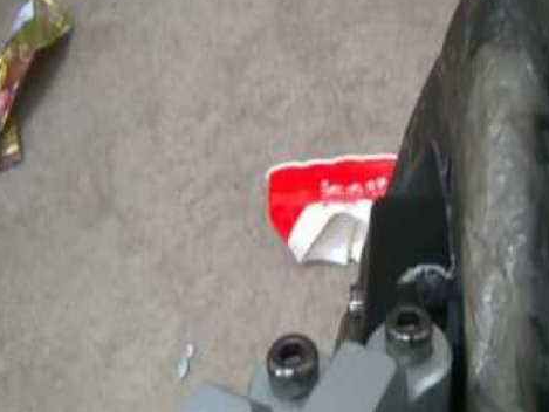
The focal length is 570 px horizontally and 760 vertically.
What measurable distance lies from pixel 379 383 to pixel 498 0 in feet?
0.21

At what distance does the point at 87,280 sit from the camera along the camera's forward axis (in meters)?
0.59

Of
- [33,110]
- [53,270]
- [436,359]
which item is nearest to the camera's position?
[436,359]

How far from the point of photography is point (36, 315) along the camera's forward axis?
58.0 centimetres

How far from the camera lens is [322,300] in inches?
21.08

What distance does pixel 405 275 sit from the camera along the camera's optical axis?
0.11 metres

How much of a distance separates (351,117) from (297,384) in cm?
55.1

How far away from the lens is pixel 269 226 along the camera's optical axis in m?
0.58

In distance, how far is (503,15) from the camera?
10.8cm

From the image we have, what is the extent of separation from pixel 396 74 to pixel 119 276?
0.33 m

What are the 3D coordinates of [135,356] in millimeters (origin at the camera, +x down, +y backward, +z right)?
(99, -543, -118)

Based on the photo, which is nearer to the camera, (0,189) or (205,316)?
(205,316)

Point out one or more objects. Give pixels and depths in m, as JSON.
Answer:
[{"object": "crumpled red-and-white cup", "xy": [330, 203], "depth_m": 0.522}]

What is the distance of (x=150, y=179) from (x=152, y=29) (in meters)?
0.18

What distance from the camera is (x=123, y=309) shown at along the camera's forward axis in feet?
1.86

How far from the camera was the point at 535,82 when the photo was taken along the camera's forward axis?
0.340ft

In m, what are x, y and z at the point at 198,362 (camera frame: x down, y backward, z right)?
(0.103, -0.530, -0.063)

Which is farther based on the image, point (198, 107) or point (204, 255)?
point (198, 107)
